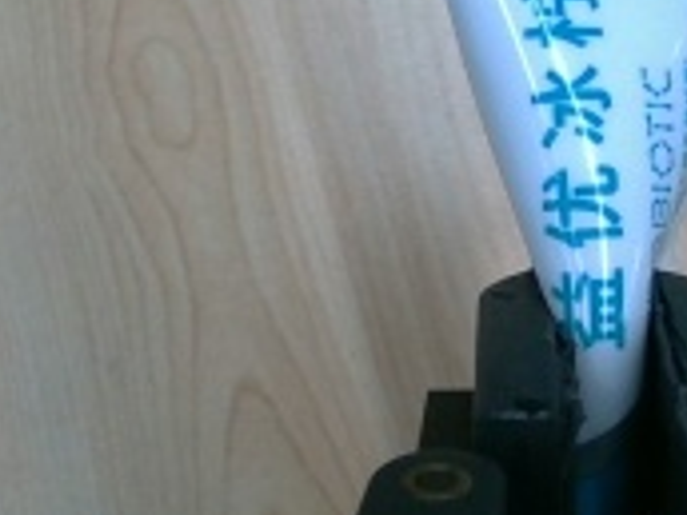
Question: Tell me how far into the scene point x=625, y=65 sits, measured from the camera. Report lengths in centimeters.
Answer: 8 centimeters from the camera.

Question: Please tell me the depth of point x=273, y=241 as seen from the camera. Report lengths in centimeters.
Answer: 19 centimeters.

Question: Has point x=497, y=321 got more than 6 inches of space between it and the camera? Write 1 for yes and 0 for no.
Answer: 0

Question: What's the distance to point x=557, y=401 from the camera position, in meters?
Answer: 0.07 meters or so.

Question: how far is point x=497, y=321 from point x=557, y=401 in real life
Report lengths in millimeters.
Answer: They're about 16 millimeters apart.

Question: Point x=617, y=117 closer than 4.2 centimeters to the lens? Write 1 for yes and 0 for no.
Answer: 0

